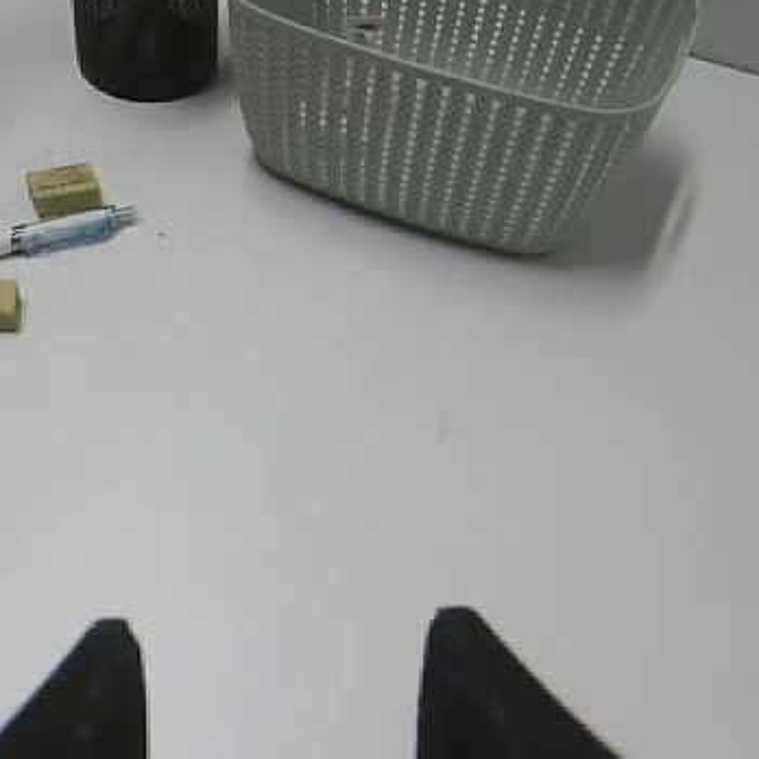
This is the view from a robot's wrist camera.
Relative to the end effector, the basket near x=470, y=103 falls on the right.
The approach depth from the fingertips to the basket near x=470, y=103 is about 37.7 centimetres.
